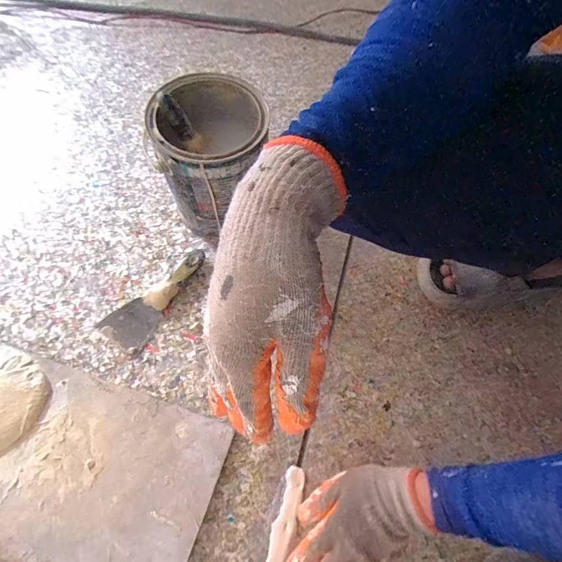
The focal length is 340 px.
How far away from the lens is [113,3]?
2.765ft

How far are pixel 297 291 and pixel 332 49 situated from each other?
855mm

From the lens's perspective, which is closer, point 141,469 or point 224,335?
point 224,335

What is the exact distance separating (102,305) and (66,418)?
0.548ft

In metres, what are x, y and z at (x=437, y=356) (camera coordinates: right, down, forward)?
(0.247, 0.120, 0.534)

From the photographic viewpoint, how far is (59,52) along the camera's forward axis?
0.758 m

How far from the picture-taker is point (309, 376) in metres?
0.194

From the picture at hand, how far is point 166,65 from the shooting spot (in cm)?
77.0

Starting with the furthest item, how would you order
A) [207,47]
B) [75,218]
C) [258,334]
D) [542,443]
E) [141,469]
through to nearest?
[207,47] > [75,218] > [542,443] > [141,469] > [258,334]

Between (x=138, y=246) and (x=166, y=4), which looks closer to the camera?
(x=138, y=246)

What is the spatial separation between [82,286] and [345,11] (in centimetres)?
93.0

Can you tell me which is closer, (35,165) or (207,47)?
(35,165)

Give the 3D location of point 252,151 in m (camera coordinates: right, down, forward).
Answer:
(-0.038, -0.168, 0.440)

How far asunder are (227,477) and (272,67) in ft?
2.729

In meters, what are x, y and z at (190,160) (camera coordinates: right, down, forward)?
(-0.114, -0.151, 0.424)

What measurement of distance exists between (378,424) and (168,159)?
1.525ft

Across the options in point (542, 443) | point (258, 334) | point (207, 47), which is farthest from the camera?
point (207, 47)

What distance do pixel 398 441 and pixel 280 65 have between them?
2.664ft

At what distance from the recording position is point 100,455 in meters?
0.440

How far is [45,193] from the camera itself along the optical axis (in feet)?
2.010

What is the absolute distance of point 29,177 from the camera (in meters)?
0.615

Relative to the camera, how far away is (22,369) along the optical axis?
0.468m

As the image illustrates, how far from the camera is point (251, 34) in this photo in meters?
0.832
